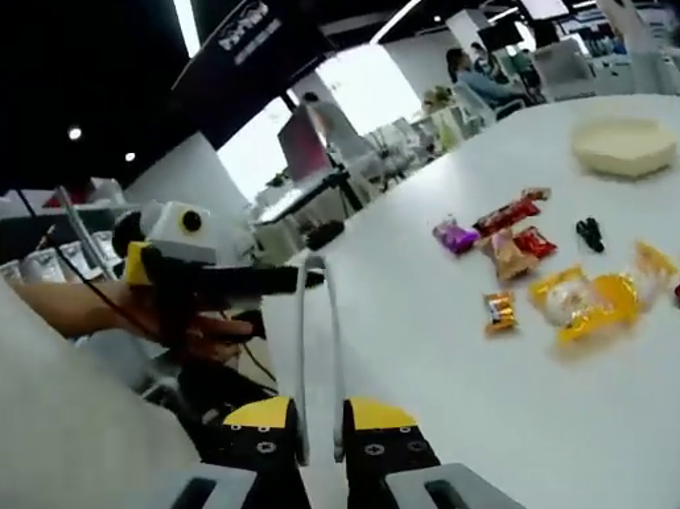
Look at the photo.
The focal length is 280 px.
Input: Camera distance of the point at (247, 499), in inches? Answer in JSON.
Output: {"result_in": 1.6}
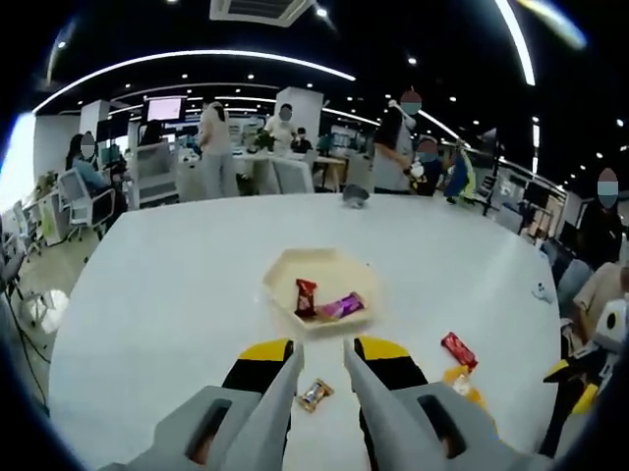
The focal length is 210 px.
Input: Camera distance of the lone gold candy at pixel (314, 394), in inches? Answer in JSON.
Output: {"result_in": 7.6}
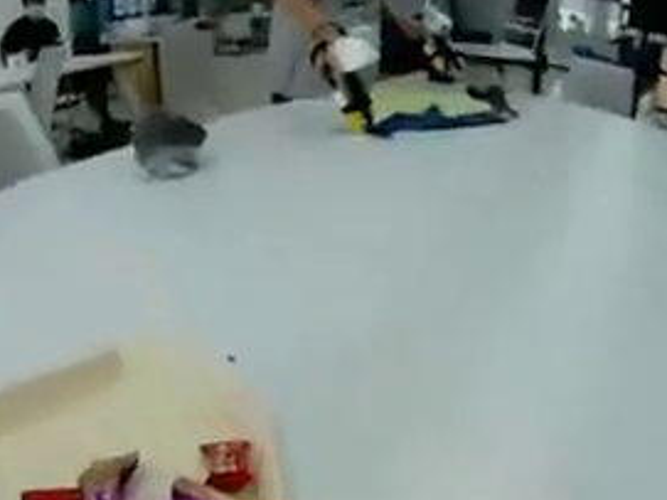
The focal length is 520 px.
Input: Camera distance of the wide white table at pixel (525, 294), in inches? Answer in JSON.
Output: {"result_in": 19.2}
